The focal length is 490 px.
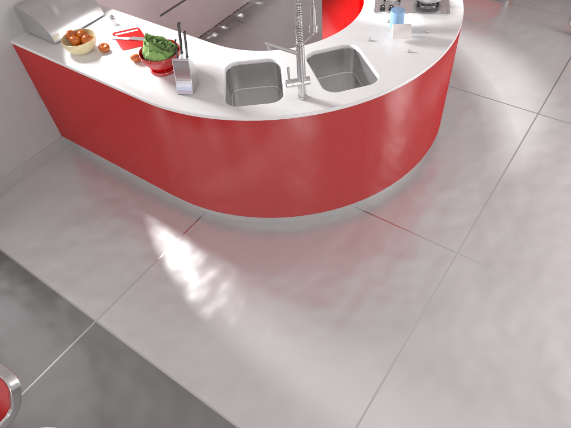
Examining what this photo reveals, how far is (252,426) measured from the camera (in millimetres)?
2363

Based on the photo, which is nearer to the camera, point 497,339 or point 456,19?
point 497,339

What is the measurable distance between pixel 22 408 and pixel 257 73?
217cm

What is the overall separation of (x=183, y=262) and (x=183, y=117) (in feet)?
2.99

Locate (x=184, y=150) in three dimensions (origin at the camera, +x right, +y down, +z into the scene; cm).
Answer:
(-57, -36, 279)

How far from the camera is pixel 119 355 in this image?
2646 mm

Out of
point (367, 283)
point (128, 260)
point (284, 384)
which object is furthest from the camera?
point (128, 260)

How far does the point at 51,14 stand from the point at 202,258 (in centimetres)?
178

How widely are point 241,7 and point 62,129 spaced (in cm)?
228

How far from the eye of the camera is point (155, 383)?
253 cm

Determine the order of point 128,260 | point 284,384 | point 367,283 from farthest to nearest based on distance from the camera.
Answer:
1. point 128,260
2. point 367,283
3. point 284,384

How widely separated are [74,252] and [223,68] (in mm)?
1489

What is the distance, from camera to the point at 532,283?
9.04 feet

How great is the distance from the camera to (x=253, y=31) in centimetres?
471

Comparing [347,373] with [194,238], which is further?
[194,238]

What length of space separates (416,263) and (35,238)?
7.93 feet

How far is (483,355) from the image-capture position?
2508 millimetres

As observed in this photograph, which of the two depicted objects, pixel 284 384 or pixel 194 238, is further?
pixel 194 238

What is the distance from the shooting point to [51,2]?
3104mm

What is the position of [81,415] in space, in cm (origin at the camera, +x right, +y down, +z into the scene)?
(-101, 100, 245)

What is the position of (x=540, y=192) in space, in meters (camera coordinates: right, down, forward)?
(1.64, -0.14, 3.18)

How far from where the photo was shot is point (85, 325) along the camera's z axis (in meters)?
2.78

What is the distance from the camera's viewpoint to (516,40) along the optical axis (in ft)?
14.1
